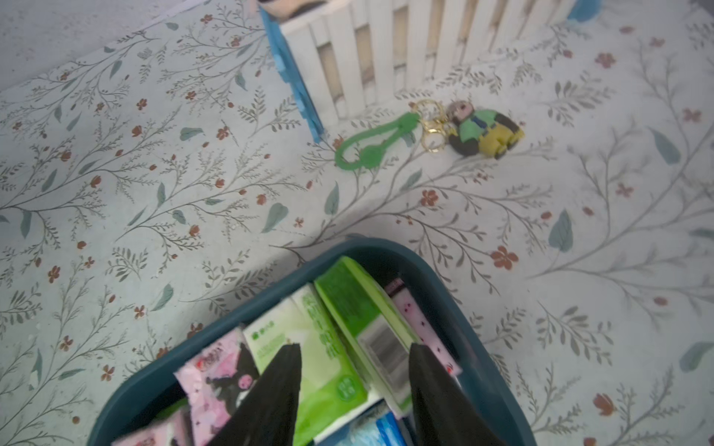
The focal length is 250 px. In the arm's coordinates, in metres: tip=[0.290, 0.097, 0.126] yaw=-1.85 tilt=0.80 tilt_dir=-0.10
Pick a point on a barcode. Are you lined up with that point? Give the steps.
Barcode: pixel (388, 350)
Spot straight below the gripper: (367, 347)
Error right in the picture ≈ 0.011 m
Error up in the picture ≈ -0.001 m
Picture right, in the arm's axes = (cos(yaw), sin(yaw)) = (cos(-1.85), sin(-1.85)) = (-0.276, -0.961)
Picture up, in the arm's axes = (-sin(yaw), cos(yaw)) = (0.961, -0.276)
Move = error right · picture right + error up · picture up = 0.011 · (-0.276, -0.961) + (-0.001) · (0.961, -0.276) = (-0.004, -0.010) m
Goal = tip + move = (0.290, 0.097) + (-0.004, -0.010) = (0.286, 0.087) m
Distance to move = √((-0.004)² + (-0.010)²) = 0.011 m
Lined up (within 0.02 m)? 0.011 < 0.02, so yes
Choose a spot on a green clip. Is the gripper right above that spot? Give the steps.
Green clip: pixel (370, 149)
Spot straight below the gripper: (367, 347)
Error right in the picture ≈ -0.005 m
Error up in the picture ≈ 0.158 m
Picture right, in the arm's axes = (cos(yaw), sin(yaw)) = (cos(-1.85), sin(-1.85)) = (-0.276, -0.961)
Picture up, in the arm's axes = (-sin(yaw), cos(yaw)) = (0.961, -0.276)
Move = error right · picture right + error up · picture up = -0.005 · (-0.276, -0.961) + 0.158 · (0.961, -0.276) = (0.153, -0.039) m
Goal = tip + move = (0.290, 0.097) + (0.153, -0.039) = (0.443, 0.058) m
Distance to move = √(0.153² + (-0.039)²) = 0.158 m
Lined up (within 0.02 m)? 0.158 ≥ 0.02, so no
